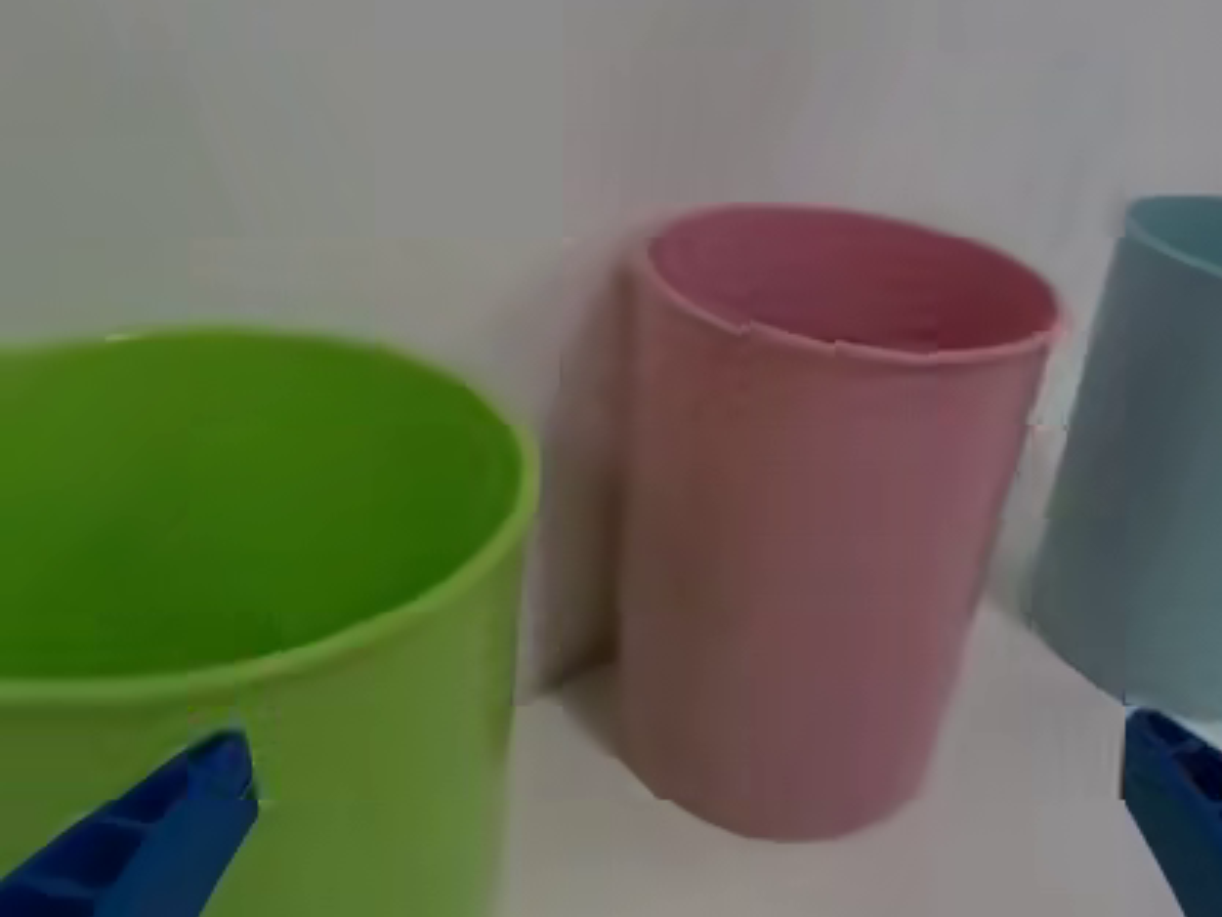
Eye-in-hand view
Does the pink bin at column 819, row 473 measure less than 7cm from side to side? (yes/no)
No.
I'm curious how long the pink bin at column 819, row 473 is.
Approximately 26.6cm.
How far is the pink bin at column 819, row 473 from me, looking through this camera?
Approximately 39.2cm.
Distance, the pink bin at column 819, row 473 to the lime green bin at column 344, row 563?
Approximately 15.8cm.
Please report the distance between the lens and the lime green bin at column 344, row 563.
Approximately 36.4cm.
